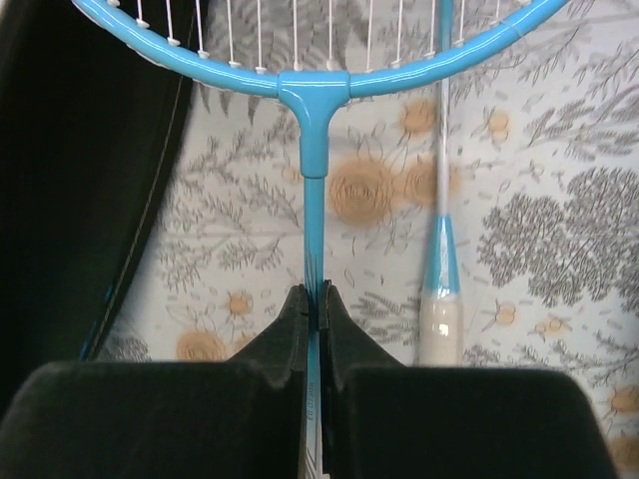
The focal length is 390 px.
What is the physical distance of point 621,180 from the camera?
21.9 cm

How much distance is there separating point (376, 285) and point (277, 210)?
0.272 ft

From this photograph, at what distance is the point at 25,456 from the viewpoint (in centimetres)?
3.0

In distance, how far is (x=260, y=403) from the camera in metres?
0.040

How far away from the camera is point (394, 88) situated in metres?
0.111

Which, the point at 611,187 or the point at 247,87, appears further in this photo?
the point at 611,187

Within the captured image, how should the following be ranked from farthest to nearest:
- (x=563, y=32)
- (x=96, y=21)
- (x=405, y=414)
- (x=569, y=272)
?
(x=569, y=272) > (x=563, y=32) > (x=96, y=21) > (x=405, y=414)

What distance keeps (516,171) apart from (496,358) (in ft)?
0.396

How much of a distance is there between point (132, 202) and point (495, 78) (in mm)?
237

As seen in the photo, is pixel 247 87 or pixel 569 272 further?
pixel 569 272

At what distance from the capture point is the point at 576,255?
0.762ft

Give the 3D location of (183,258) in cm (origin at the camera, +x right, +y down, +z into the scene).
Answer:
(-9.8, 1.1, 28.2)

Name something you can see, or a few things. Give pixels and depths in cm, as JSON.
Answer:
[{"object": "light-blue racket", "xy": [315, 84], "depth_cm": 11.1}]

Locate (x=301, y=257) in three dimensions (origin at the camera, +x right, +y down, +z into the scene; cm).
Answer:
(-1.3, 0.9, 26.5)

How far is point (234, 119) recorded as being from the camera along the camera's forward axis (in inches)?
9.96

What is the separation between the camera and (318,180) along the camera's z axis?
12.4 centimetres

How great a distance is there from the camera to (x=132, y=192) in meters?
0.258

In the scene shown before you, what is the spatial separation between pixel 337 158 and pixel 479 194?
8.9 cm
